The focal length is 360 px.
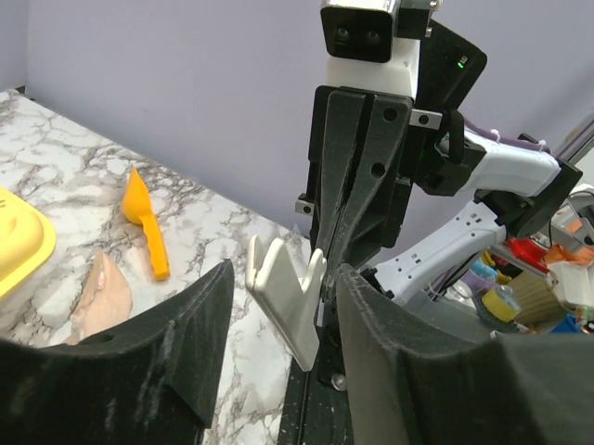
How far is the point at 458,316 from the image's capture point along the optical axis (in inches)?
34.16

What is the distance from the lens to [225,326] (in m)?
0.135

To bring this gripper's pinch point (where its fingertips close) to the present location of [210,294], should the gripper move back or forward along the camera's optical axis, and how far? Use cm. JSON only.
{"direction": "back", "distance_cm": 3.8}

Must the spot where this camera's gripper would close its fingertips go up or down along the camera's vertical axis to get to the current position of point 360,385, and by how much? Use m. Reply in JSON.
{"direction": "down", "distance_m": 0.023}

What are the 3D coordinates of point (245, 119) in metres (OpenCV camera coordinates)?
(-0.114, -0.227, 0.763)

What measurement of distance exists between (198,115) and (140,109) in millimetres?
129

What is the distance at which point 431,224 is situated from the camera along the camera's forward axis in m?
0.834

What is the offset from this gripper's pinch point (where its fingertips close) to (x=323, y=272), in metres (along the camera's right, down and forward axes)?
(0.019, 0.005, 0.045)

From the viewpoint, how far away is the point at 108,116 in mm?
798

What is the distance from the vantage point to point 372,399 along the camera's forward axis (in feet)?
0.259

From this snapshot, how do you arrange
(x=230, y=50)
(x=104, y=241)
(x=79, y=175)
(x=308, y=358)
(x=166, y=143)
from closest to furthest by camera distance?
1. (x=308, y=358)
2. (x=104, y=241)
3. (x=79, y=175)
4. (x=230, y=50)
5. (x=166, y=143)

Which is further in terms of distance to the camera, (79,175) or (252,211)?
(252,211)

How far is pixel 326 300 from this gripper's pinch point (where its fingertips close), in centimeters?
5.8

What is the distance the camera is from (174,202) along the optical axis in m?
0.715

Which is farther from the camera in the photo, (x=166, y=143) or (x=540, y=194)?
(x=166, y=143)

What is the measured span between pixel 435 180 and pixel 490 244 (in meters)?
0.254

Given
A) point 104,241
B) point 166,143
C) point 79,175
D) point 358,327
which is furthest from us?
point 166,143

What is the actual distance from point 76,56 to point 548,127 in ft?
3.082

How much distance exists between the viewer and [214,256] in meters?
0.656

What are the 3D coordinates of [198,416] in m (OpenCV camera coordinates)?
(-0.028, 0.052, 0.099)

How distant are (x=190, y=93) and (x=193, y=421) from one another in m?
0.757

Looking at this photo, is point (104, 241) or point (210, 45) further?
point (210, 45)

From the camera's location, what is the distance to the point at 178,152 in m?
0.818

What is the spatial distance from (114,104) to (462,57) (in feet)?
2.459

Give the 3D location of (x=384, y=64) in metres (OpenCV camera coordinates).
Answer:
(0.052, -0.099, 0.220)

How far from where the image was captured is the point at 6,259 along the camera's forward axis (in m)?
0.367

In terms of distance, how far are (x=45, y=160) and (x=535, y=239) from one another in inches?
58.32
